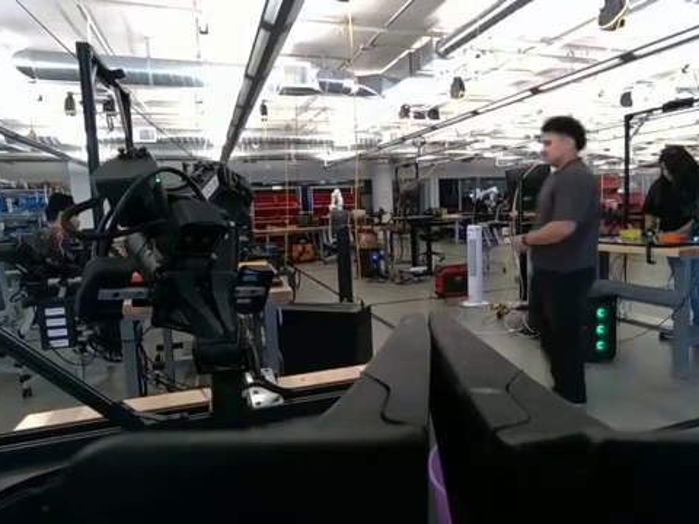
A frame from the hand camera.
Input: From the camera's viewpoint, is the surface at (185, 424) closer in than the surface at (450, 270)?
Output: Yep
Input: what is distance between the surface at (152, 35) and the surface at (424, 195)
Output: Around 3.16 m.
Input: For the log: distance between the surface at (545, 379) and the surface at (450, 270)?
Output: Around 2.40 m.
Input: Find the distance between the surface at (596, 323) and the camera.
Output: Looks like 3.32 m.
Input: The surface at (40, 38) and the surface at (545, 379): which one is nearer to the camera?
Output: The surface at (545, 379) is the nearer one.
